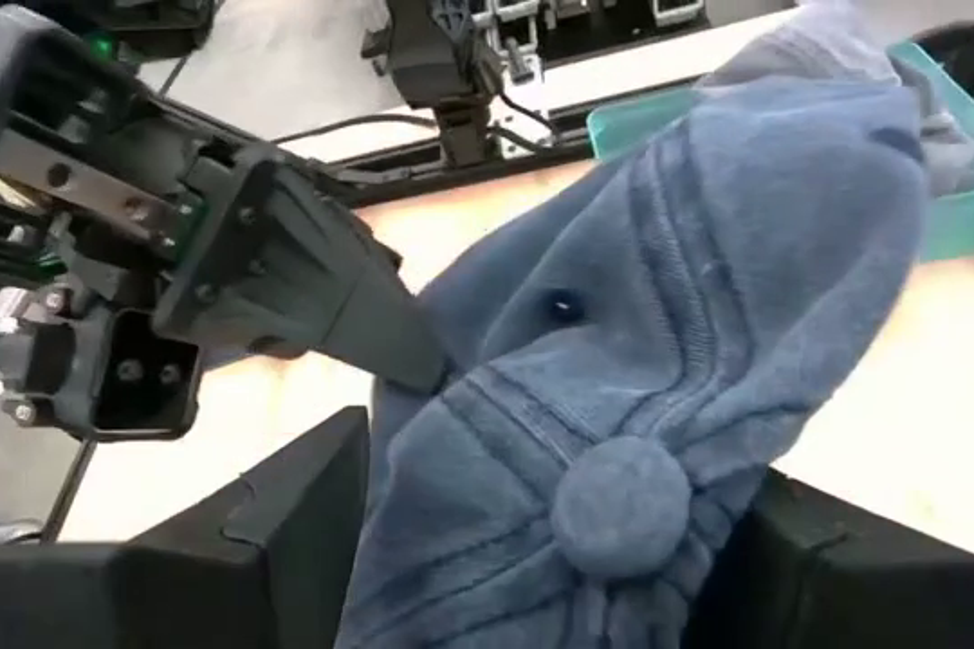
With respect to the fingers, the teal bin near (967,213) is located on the right.
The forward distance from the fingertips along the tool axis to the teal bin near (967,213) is 271 mm.
